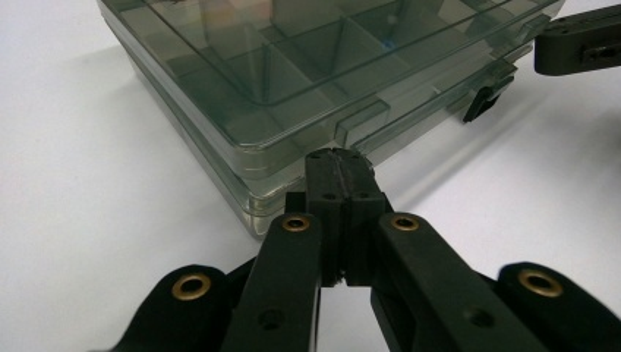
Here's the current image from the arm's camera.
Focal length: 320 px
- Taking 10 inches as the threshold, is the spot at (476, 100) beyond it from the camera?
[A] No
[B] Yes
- A
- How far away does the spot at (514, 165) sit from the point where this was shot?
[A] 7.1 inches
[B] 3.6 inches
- A
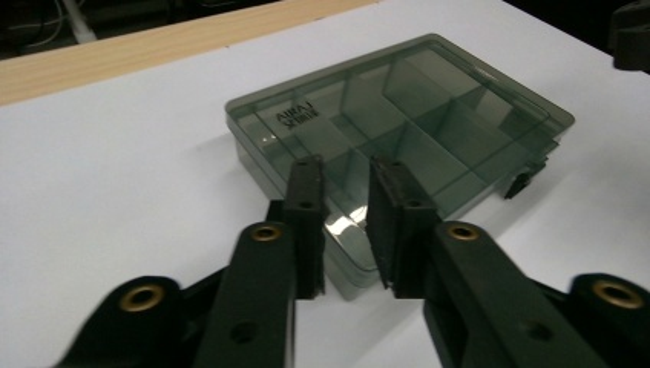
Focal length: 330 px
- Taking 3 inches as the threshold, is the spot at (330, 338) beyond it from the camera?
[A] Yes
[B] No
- A
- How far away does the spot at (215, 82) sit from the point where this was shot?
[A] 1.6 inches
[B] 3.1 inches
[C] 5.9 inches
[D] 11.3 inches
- D
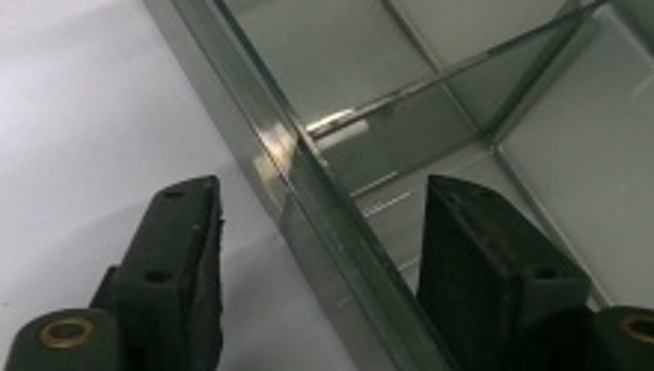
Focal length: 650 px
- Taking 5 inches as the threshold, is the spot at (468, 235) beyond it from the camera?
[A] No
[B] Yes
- A
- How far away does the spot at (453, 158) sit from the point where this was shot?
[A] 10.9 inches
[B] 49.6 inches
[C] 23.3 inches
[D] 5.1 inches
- D
